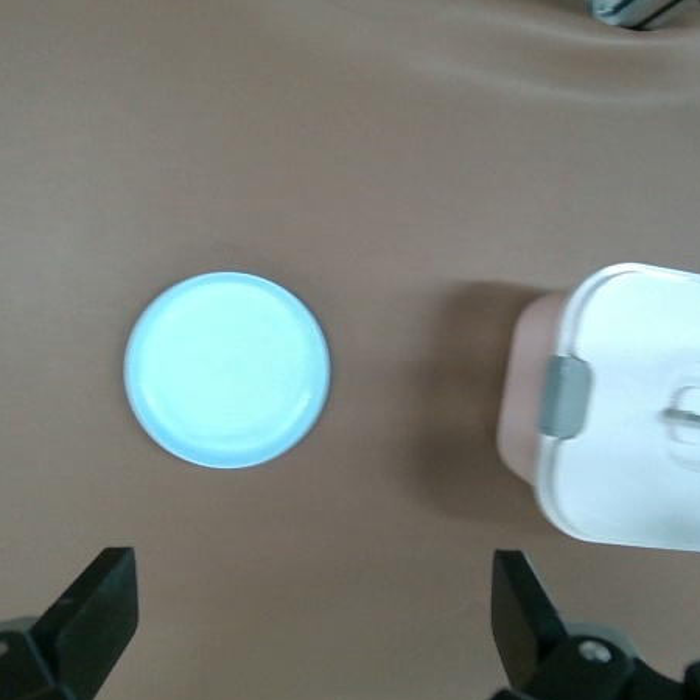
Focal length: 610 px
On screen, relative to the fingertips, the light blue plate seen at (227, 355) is higher.
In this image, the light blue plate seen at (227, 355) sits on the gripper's left.
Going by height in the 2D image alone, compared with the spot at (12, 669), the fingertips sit higher.
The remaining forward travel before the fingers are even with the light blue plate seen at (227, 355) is 417 mm.
